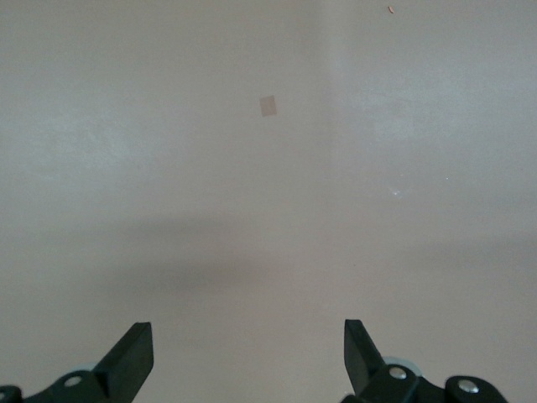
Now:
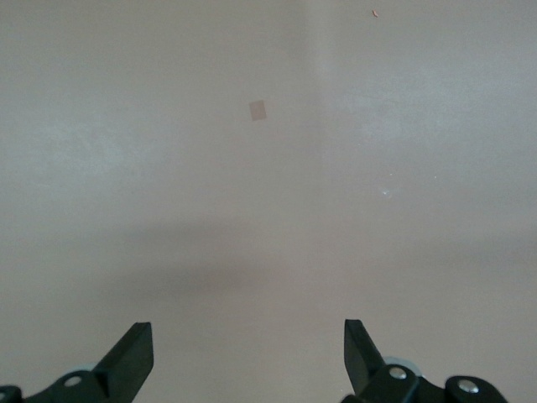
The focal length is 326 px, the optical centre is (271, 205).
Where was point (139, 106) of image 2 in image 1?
[147, 98]
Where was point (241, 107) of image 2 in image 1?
[251, 103]
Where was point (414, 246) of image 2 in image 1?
[423, 248]
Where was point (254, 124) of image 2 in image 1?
[264, 120]
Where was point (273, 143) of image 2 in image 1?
[283, 139]
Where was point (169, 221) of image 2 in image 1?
[174, 216]
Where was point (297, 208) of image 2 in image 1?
[305, 207]
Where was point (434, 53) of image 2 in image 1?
[449, 52]
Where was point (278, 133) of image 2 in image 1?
[288, 130]
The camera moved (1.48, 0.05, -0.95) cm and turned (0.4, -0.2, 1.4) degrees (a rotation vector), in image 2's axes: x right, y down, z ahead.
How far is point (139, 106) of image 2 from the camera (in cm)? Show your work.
Same point in image 1: (147, 98)
Lens distortion: small
With the camera's turn undone = (147, 98) rotated by (-0.4, 0.2, -1.4) degrees = (146, 104)
Shift in x = 146 − 139 = 7 px, too small to triangulate
Depth ≈ 53.1 cm
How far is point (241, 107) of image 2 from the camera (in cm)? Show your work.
Same point in image 1: (251, 103)
Lens distortion: small
With the camera's turn undone = (251, 103) rotated by (-0.4, 0.2, -1.4) degrees = (250, 106)
Shift in x = 250 − 241 = 9 px, too small to triangulate
Depth ≈ 52.2 cm
